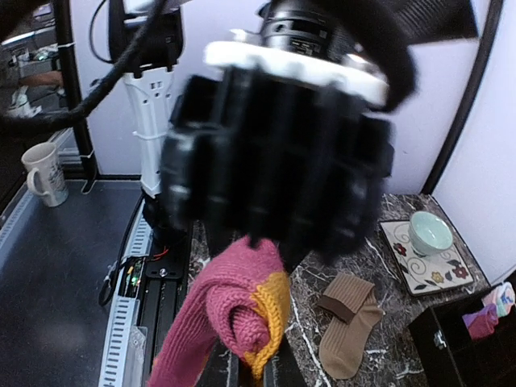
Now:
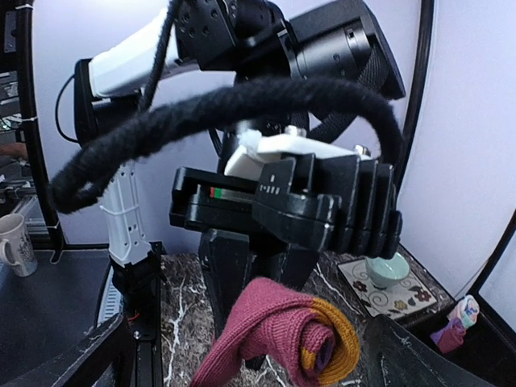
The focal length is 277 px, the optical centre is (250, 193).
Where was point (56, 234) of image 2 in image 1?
[90, 163]
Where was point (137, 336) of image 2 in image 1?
[163, 274]
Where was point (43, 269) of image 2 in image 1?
[73, 200]
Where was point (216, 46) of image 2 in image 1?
moved
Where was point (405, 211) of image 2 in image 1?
[452, 178]
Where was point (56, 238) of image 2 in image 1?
[89, 167]
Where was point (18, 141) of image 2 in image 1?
[54, 70]
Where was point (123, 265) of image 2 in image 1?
[153, 196]
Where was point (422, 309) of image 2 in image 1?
[458, 286]
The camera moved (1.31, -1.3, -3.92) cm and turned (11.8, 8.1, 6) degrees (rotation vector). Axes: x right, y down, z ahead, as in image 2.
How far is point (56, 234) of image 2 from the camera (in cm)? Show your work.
Match in image 1: (90, 163)
Lens distortion: too large to triangulate
Depth by eye ≈ 59.9 cm
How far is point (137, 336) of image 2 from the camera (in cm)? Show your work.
Match in image 1: (163, 274)
Lens distortion: too large to triangulate
Depth by eye ≈ 43.8 cm
